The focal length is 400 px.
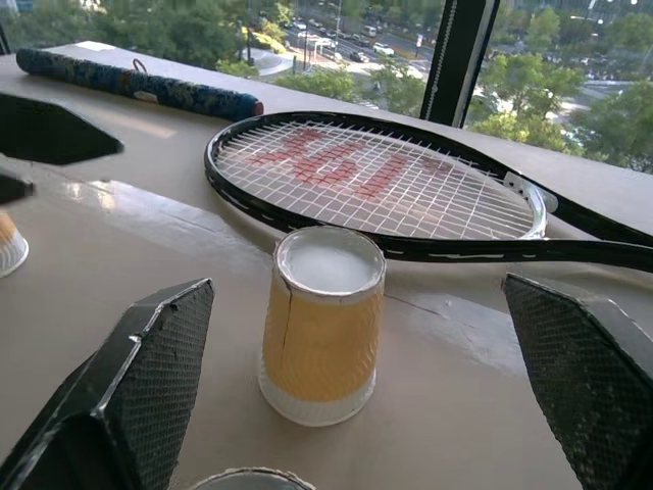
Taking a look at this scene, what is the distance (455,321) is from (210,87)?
0.416m

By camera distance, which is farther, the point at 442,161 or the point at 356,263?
the point at 442,161

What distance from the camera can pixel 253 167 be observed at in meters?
0.397

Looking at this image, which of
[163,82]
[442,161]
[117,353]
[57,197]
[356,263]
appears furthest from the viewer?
[163,82]

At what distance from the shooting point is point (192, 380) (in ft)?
0.289

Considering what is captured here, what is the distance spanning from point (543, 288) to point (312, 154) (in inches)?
14.34

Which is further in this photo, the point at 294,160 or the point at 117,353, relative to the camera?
the point at 294,160

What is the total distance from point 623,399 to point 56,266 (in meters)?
0.326

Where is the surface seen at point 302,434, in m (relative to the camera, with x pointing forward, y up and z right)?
(0.200, -0.096, -0.010)

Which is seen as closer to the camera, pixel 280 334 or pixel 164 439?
pixel 164 439

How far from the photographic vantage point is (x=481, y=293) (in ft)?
0.944

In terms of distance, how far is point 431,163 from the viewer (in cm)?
42.5

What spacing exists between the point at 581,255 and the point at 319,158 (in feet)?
0.832

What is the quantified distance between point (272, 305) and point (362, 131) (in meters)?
0.356

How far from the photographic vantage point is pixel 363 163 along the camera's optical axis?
420 millimetres

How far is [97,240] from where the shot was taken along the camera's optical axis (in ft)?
1.018

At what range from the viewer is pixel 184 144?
45.0 centimetres

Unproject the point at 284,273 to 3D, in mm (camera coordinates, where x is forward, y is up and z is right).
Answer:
(175, -13, -16)

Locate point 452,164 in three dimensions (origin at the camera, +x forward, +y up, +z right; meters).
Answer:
(0.424, 0.084, 0.138)

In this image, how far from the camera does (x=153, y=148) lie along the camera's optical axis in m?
0.438

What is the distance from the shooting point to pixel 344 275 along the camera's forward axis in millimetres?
180

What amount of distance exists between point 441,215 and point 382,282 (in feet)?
0.603

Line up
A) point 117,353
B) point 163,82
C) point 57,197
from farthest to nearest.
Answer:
point 163,82 → point 57,197 → point 117,353
